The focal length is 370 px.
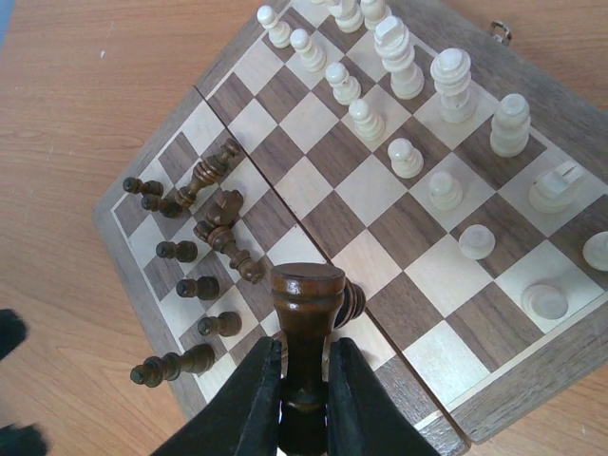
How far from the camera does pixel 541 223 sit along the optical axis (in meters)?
0.170

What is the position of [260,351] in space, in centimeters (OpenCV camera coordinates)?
(-0.9, 2.6, 7.7)

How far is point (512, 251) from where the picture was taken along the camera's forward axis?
173 millimetres

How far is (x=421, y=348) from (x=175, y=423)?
7.79 inches

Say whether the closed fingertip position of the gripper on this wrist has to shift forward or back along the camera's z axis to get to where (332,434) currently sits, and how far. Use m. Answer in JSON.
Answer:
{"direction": "back", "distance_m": 0.017}

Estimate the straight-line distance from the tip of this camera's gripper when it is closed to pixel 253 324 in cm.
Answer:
14.0

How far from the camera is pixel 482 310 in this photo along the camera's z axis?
175 mm

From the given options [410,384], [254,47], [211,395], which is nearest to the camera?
[410,384]

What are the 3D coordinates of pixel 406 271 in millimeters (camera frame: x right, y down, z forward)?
(53, 23, 193)

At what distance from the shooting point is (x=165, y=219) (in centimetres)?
27.4

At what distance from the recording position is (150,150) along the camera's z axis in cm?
29.2

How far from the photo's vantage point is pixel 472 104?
18.7 centimetres

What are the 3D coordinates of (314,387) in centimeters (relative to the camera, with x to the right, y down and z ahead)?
(0.3, 3.7, 8.6)

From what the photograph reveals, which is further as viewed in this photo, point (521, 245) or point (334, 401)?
point (521, 245)

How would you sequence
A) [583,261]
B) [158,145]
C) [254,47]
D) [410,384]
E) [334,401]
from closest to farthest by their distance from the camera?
1. [334,401]
2. [583,261]
3. [410,384]
4. [254,47]
5. [158,145]

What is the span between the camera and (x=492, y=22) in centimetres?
19.6

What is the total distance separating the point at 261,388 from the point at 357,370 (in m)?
0.019

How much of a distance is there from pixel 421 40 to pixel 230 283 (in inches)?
7.29

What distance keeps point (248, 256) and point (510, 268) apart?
142 millimetres

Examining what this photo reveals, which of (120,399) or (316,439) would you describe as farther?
(120,399)

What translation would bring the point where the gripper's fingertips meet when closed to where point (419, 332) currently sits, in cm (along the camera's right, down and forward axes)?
(5.7, 2.0, 9.0)

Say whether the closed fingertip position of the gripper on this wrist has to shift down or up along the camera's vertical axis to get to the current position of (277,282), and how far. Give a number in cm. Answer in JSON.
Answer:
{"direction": "up", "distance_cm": 2.0}

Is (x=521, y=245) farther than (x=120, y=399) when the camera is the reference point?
No

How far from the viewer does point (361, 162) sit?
213 mm

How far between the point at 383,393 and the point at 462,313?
132 millimetres

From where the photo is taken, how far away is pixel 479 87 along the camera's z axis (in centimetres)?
19.1

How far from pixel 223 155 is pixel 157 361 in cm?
13.1
